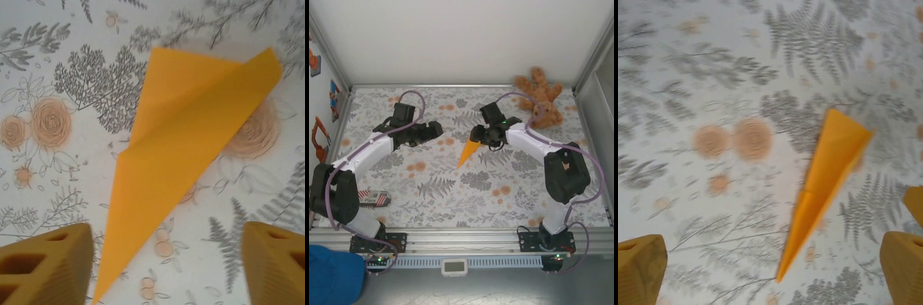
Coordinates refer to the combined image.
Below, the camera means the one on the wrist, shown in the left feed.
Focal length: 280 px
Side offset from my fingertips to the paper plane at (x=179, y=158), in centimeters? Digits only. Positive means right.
0.8
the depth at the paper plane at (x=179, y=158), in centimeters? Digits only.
17.0
